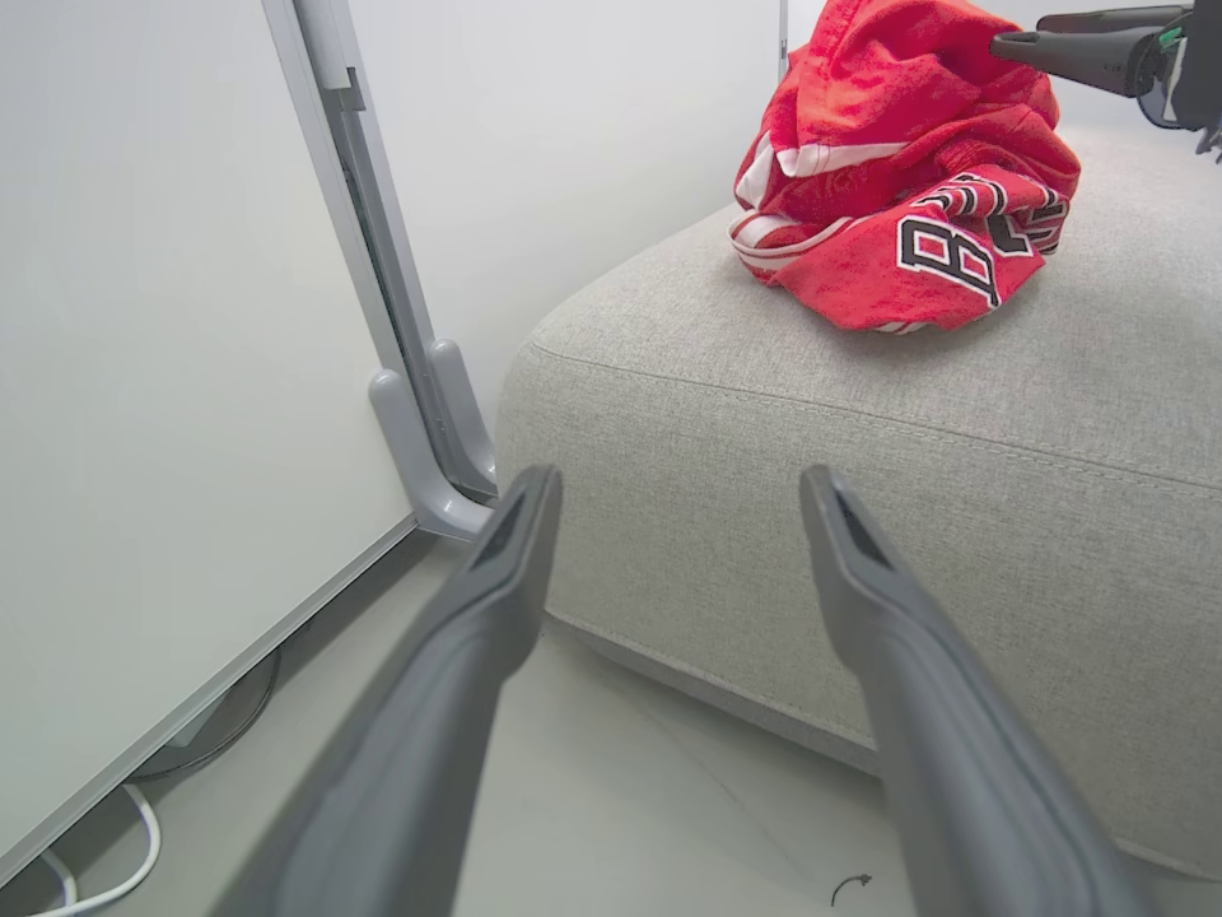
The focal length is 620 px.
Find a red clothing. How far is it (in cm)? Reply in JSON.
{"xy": [904, 178], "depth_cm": 34.3}
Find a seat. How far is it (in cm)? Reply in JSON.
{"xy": [1031, 460], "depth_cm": 28.1}
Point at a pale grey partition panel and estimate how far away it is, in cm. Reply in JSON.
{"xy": [75, 383], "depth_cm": 39.3}
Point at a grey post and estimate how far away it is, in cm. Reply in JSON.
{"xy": [405, 327], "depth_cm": 63.6}
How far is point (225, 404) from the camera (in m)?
0.484
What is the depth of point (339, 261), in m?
0.547
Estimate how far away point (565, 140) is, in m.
0.781
